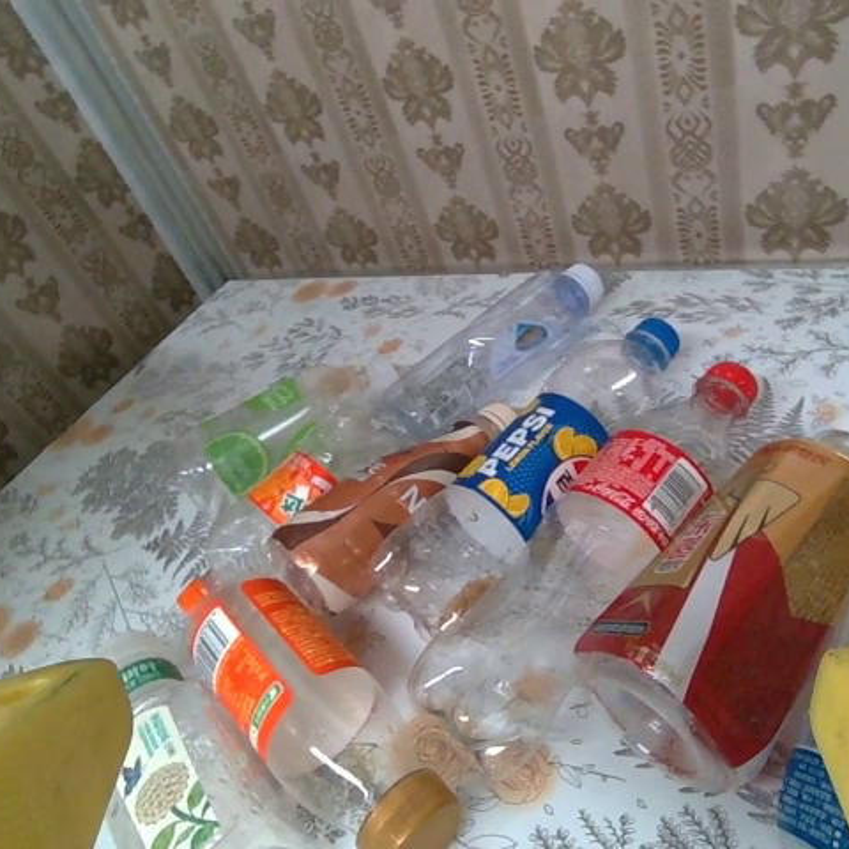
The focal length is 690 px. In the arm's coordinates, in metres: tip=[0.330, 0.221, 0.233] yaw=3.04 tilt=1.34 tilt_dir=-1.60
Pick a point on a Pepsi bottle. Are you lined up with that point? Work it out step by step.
Pepsi bottle: pixel (536, 464)
Where the gripper would land if lowered vertically: below the image
Error right in the image ≈ -0.009 m
Error up in the image ≈ 0.210 m
Image right, in the arm's axes = (cos(yaw), sin(yaw)) = (cos(3.04), sin(3.04)) = (-0.995, 0.101)
Image up, in the arm's axes = (-sin(yaw), cos(yaw)) = (-0.101, -0.995)
Move = error right · image right + error up · image up = -0.009 · (-0.995, 0.101) + 0.210 · (-0.101, -0.995) = (-0.012, -0.210) m
Goal = tip + move = (0.330, 0.221) + (-0.012, -0.210) = (0.318, 0.011) m
Length of the move = √((-0.012)² + (-0.210)²) = 0.210 m
Lined up (within 0.02 m)? 0.210 ≥ 0.02, so no
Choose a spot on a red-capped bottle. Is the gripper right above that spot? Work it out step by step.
Red-capped bottle: pixel (642, 487)
Where the gripper would land if lowered vertically: below the image
Error right in the image ≈ 0.037 m
Error up in the image ≈ 0.176 m
Image right, in the arm's axes = (cos(yaw), sin(yaw)) = (cos(3.04), sin(3.04)) = (-0.995, 0.101)
Image up, in the arm's axes = (-sin(yaw), cos(yaw)) = (-0.101, -0.995)
Move = error right · image right + error up · image up = 0.037 · (-0.995, 0.101) + 0.176 · (-0.101, -0.995) = (-0.055, -0.171) m
Goal = tip + move = (0.330, 0.221) + (-0.055, -0.171) = (0.275, 0.050) m
Length of the move = √((-0.055)² + (-0.171)²) = 0.180 m
Lined up (within 0.02 m)? 0.180 ≥ 0.02, so no
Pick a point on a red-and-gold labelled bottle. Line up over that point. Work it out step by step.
Red-and-gold labelled bottle: pixel (757, 584)
Where the gripper would land if lowered vertically: below the image
Error right in the image ≈ 0.066 m
Error up in the image ≈ 0.108 m
Image right, in the arm's axes = (cos(yaw), sin(yaw)) = (cos(3.04), sin(3.04)) = (-0.995, 0.101)
Image up, in the arm's axes = (-sin(yaw), cos(yaw)) = (-0.101, -0.995)
Move = error right · image right + error up · image up = 0.066 · (-0.995, 0.101) + 0.108 · (-0.101, -0.995) = (-0.077, -0.101) m
Goal = tip + move = (0.330, 0.221) + (-0.077, -0.101) = (0.253, 0.120) m
Length of the move = √((-0.077)² + (-0.101)²) = 0.127 m
Lined up already (within 0.02 m)? 0.127 ≥ 0.02, so no
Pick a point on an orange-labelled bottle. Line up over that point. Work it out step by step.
Orange-labelled bottle: pixel (253, 664)
Where the gripper would land if lowered vertically: below the image
Error right in the image ≈ -0.147 m
Error up in the image ≈ 0.124 m
Image right, in the arm's axes = (cos(yaw), sin(yaw)) = (cos(3.04), sin(3.04)) = (-0.995, 0.101)
Image up, in the arm's axes = (-sin(yaw), cos(yaw)) = (-0.101, -0.995)
Move = error right · image right + error up · image up = -0.147 · (-0.995, 0.101) + 0.124 · (-0.101, -0.995) = (0.134, -0.138) m
Goal = tip + move = (0.330, 0.221) + (0.134, -0.138) = (0.464, 0.083) m
Length of the move = √(0.134² + (-0.138)²) = 0.192 m
Lined up already (within 0.02 m)? 0.192 ≥ 0.02, so no
